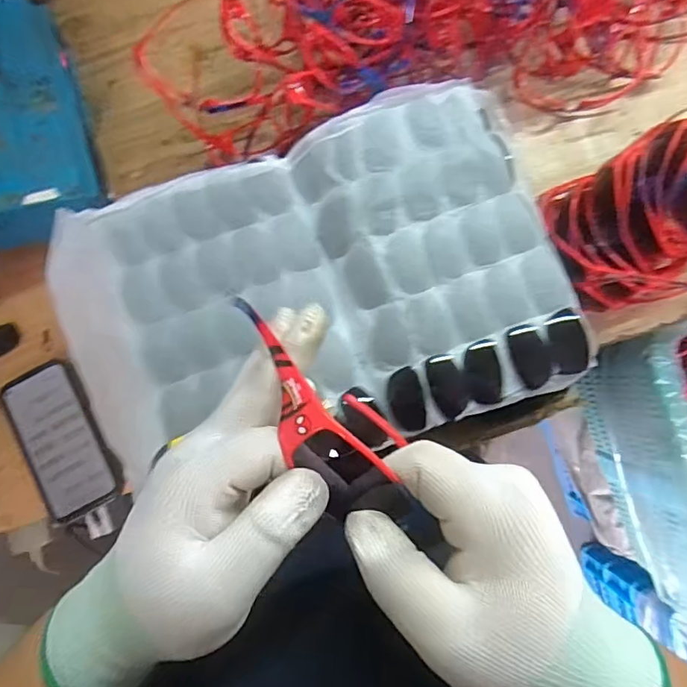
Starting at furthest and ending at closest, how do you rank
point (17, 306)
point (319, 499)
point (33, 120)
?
point (17, 306), point (33, 120), point (319, 499)

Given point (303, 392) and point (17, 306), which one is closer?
point (303, 392)

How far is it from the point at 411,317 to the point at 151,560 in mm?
300

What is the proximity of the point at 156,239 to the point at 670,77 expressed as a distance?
23.33 inches

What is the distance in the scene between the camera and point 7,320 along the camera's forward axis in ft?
1.845

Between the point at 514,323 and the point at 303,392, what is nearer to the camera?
the point at 303,392

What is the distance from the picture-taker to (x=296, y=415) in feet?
0.698

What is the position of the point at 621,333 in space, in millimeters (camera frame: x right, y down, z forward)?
(306, -12, 574)

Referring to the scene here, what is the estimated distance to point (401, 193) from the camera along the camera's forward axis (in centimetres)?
45.4

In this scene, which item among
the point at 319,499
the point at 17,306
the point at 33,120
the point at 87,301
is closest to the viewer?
the point at 319,499

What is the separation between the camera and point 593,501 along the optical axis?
100.5 cm

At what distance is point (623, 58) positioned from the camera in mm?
564

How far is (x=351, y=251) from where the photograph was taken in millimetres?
459

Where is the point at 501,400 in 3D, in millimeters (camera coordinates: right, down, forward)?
(138, 49, 455)

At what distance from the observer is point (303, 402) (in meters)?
0.214

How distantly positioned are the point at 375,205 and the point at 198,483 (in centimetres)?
31.4

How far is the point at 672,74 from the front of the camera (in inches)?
22.88

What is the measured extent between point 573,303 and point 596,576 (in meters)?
1.027

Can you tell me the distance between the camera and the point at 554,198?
539 mm

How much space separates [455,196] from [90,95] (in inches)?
17.80

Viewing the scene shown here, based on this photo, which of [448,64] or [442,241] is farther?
[448,64]

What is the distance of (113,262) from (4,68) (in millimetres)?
250

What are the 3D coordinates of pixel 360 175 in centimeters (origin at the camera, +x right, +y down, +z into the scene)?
(1.5, -15.1, 45.7)
